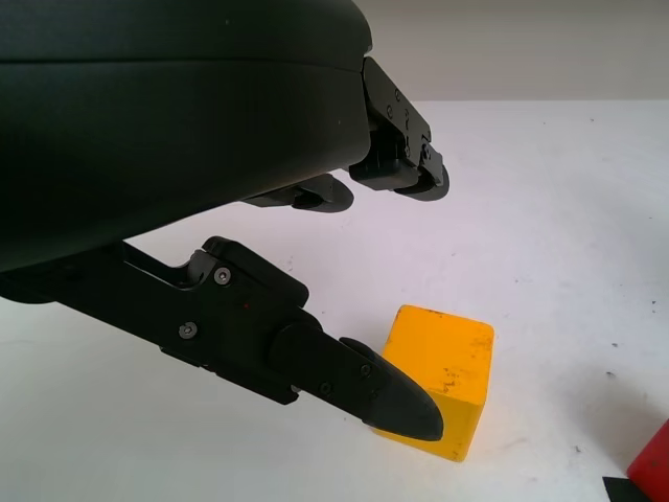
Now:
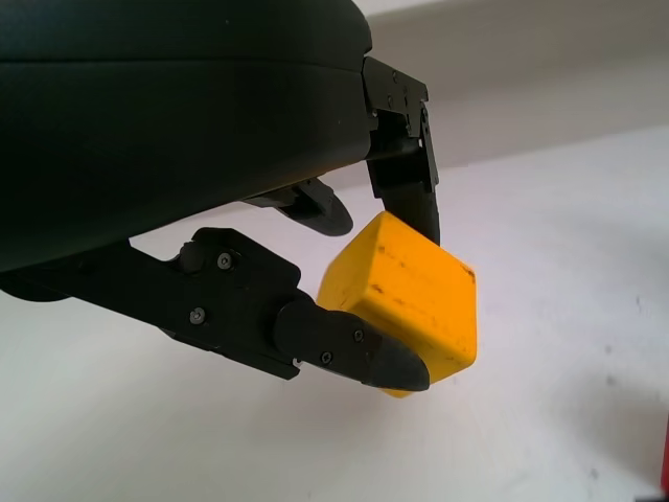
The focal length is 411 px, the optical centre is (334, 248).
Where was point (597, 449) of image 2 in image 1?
[584, 430]
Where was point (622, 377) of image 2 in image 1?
[620, 373]
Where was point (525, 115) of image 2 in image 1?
[596, 61]
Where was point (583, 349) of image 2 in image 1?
[593, 341]
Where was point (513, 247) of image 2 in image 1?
[551, 220]
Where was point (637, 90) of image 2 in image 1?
out of view
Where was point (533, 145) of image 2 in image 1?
[594, 98]
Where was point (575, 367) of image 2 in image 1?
[582, 356]
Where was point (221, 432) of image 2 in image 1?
hidden
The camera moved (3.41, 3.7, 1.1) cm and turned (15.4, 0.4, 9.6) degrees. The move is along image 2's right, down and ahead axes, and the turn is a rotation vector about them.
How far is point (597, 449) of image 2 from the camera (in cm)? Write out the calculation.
Same point in image 1: (584, 430)
Lens distortion: small
Without the rotation = (584, 430) rotated by (-15.4, -0.4, -9.6) degrees = (661, 526)
Shift in y = 526 - 449 = 77 px
Pixels from centre = 526 - 248 = 278 px
Depth = (focal length * move down - pixels from centre * move ahead) / shift = (411 * 3.7 - 278 * 1.1) / 77 = (1520.7 - 305.8) / 77 = 1214.9 / 77 = 15.8 cm
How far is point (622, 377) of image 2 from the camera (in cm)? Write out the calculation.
Same point in image 1: (620, 373)
Lens distortion: small
Without the rotation = (620, 373) rotated by (-15.4, -0.4, -9.6) degrees = (676, 448)
Shift in y = 448 - 377 = 71 px
Pixels from centre = 448 - 248 = 200 px
Depth = (focal length * move down - pixels from centre * move ahead) / shift = (411 * 3.7 - 200 * 1.1) / 71 = (1520.7 - 220) / 71 = 1300.7 / 71 = 18.3 cm
